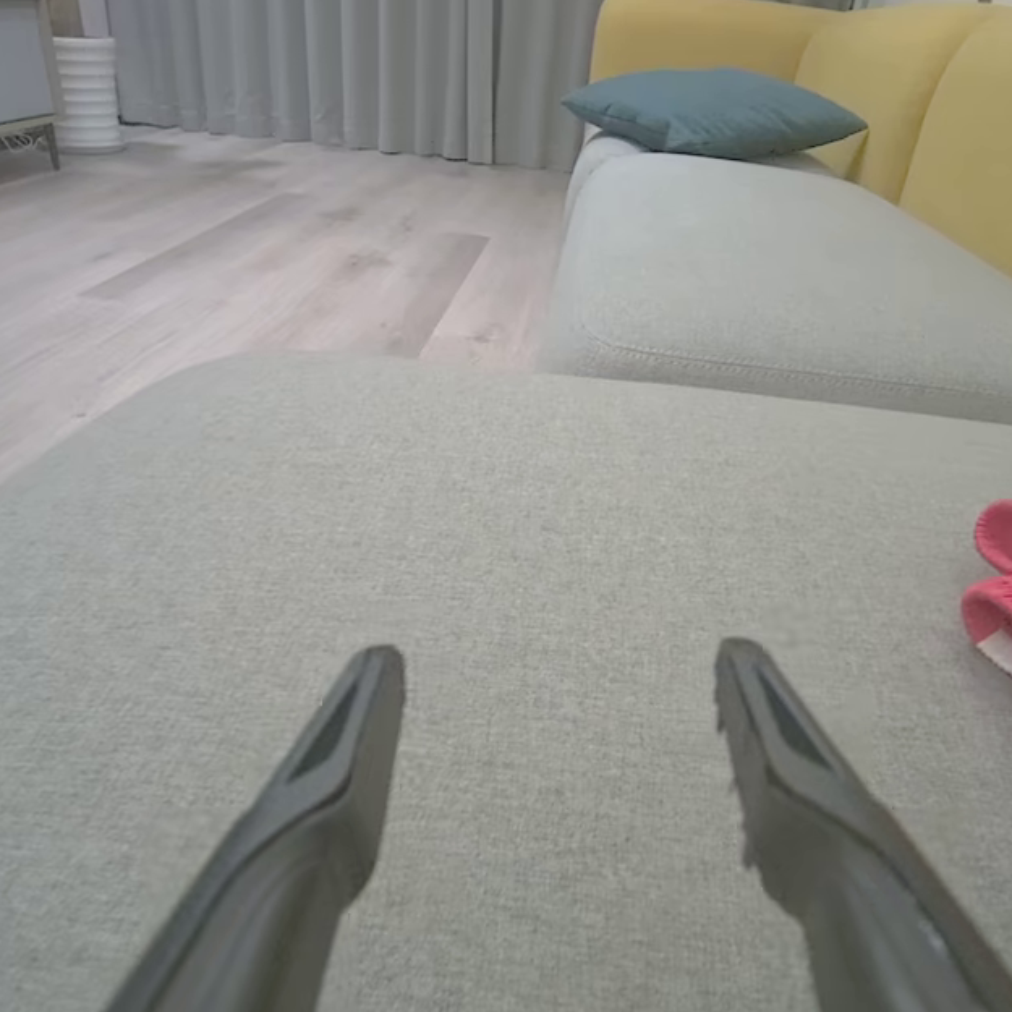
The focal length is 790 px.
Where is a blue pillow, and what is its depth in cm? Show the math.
Location: (688, 112)
Edge pixels: (575, 113), (854, 113)
Apparent size = 854 - 575 = 279 px
True size ≈ 58.8 cm
Distance = focal length × true size / apparent size = 790 × 58.8 / 279 = 166.5 cm
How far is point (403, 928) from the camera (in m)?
0.189
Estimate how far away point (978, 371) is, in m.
0.656
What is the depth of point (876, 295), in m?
0.727
